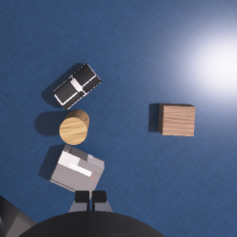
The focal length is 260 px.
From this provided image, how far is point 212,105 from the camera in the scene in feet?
1.245

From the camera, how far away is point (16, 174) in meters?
0.383

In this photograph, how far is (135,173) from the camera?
1.291 feet

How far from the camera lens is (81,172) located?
1.166ft

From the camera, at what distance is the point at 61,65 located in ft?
1.161

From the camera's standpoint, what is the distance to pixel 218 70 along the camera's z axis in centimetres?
37.0

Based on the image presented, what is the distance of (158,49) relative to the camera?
1.176 feet

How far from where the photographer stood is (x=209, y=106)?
380 mm

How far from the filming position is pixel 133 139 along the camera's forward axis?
1.256ft
